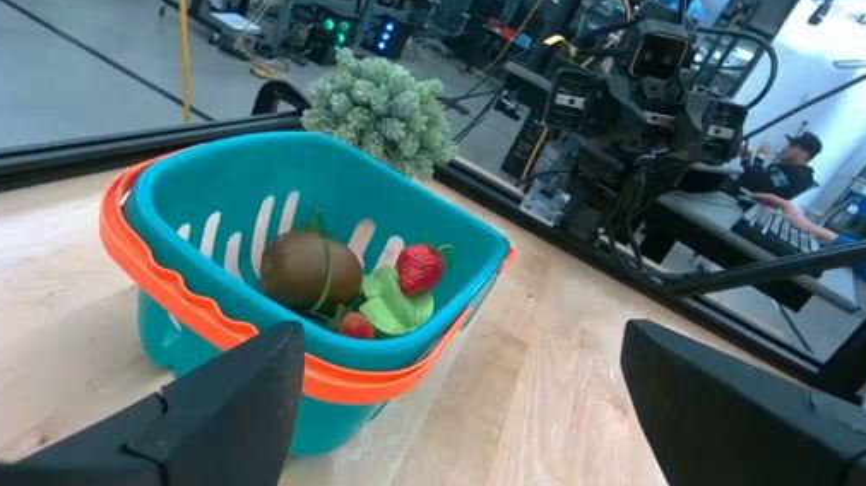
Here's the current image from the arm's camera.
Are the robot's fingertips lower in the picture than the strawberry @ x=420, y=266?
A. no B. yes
B.
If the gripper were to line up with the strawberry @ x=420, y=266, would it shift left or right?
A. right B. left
B.
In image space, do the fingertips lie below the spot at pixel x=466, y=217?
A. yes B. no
A.
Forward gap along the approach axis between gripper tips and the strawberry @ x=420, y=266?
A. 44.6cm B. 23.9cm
B.
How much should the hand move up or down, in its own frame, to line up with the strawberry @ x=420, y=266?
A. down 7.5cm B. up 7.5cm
A.
